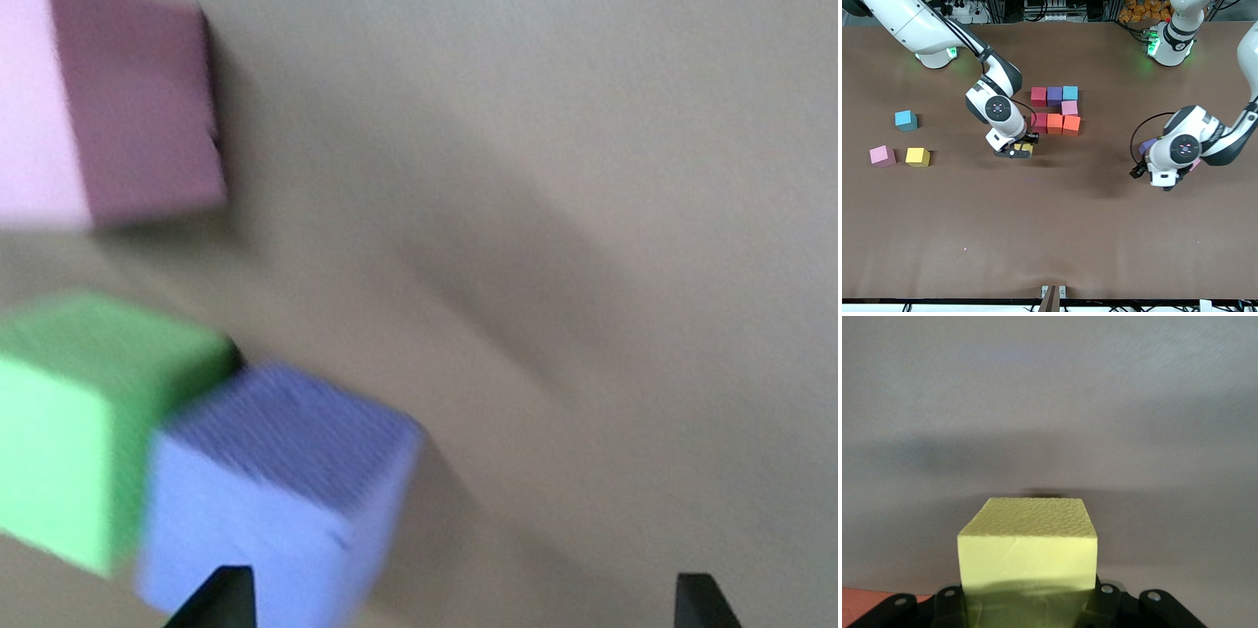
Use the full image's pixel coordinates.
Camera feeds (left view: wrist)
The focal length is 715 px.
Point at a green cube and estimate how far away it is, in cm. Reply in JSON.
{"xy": [55, 424], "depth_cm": 20.2}
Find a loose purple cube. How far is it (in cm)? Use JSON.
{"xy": [280, 507], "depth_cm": 19.5}
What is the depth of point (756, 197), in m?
0.205
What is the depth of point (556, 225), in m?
0.219
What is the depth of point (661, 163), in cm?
20.7
